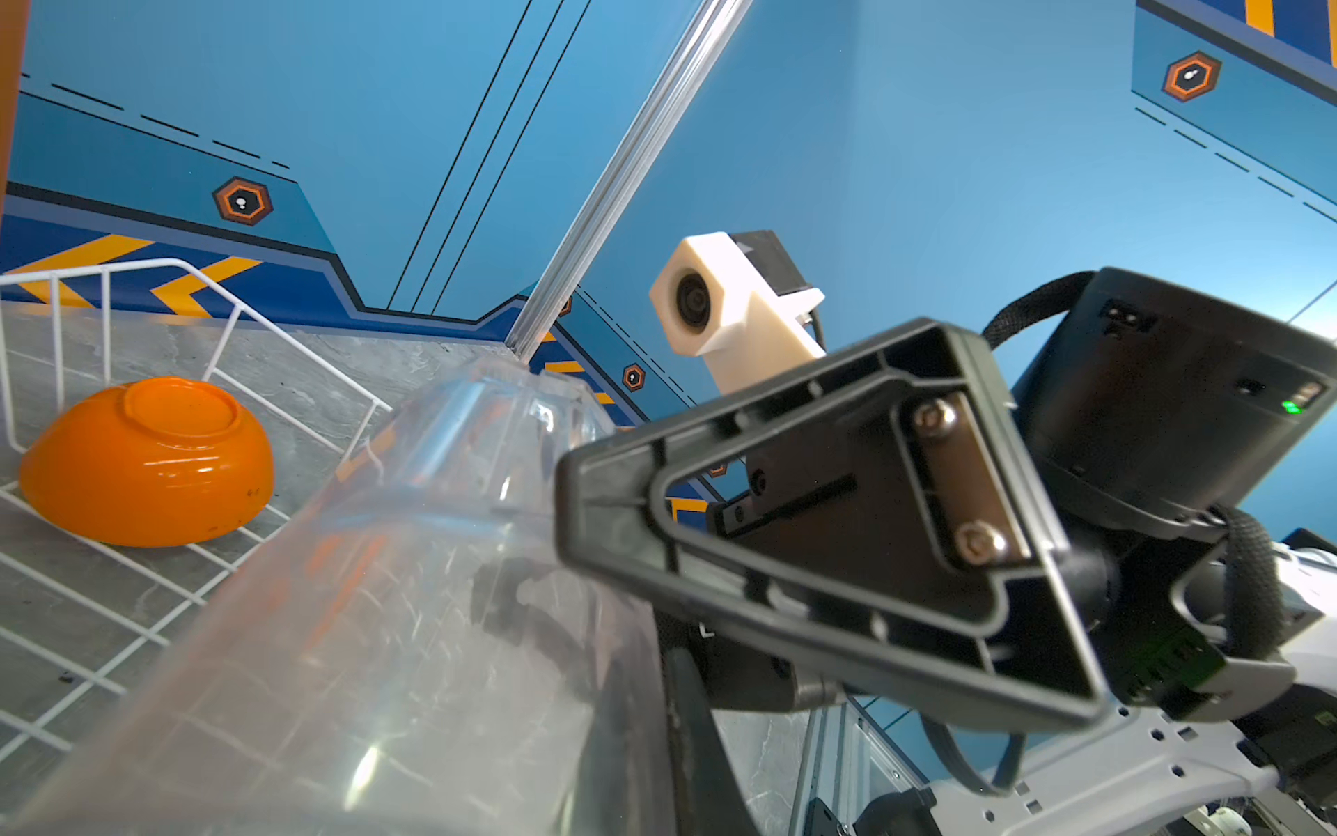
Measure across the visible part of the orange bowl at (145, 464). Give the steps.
Physical size ≈ 9.5 cm
Edge pixels: (130, 383), (160, 547)
Apparent size = √((160 - 130)² + (547 - 383)²) = 167 px
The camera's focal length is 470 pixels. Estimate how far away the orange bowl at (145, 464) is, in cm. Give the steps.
Depth = focal length · physical size / apparent size = 470 · 9.5 / 167 = 26.7 cm
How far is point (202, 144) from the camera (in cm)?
40.3
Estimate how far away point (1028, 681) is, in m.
0.07
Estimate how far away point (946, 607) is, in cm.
7.8
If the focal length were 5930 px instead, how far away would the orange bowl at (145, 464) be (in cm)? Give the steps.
Depth = focal length · physical size / apparent size = 5930 · 9.5 / 167 = 337.3 cm
